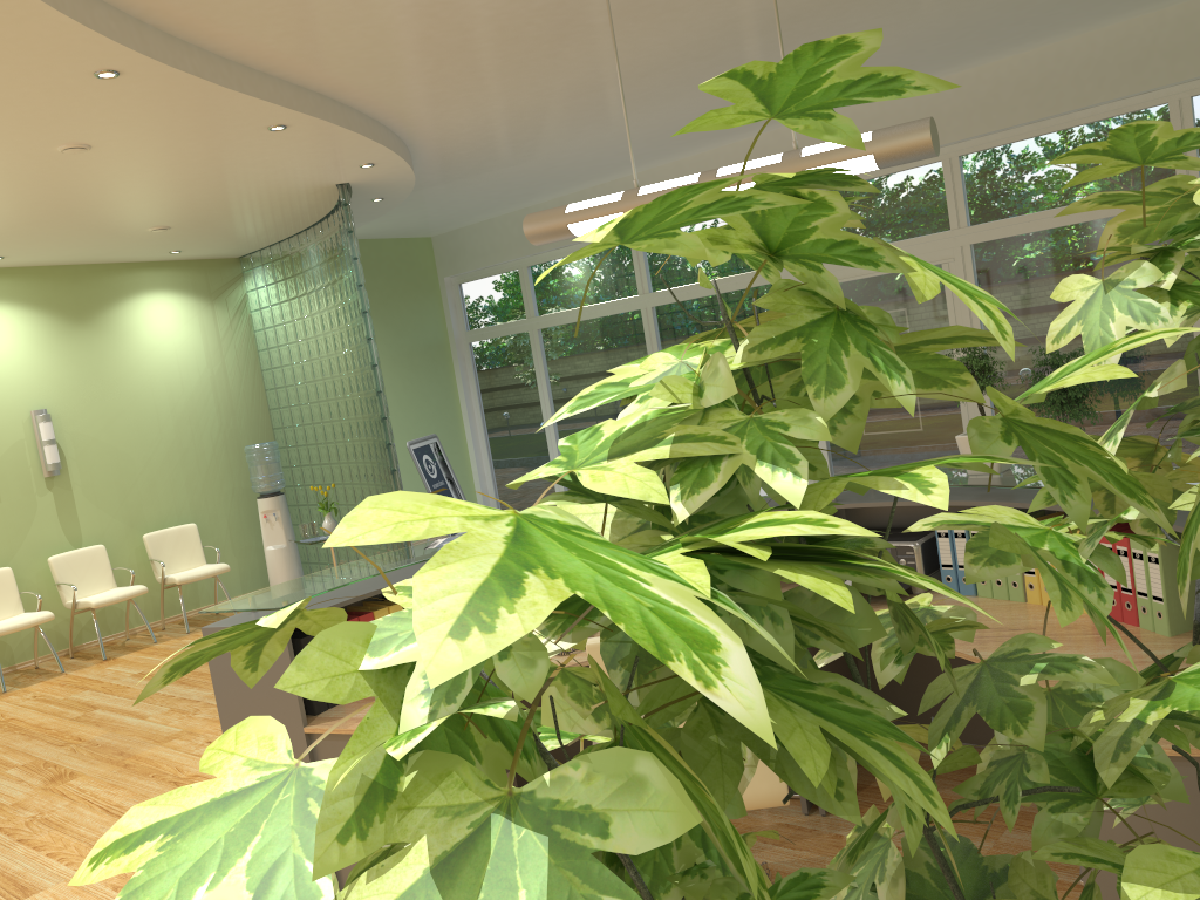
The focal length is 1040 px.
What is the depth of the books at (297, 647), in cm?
382.5
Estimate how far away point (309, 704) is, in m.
3.736
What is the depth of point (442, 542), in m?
4.374
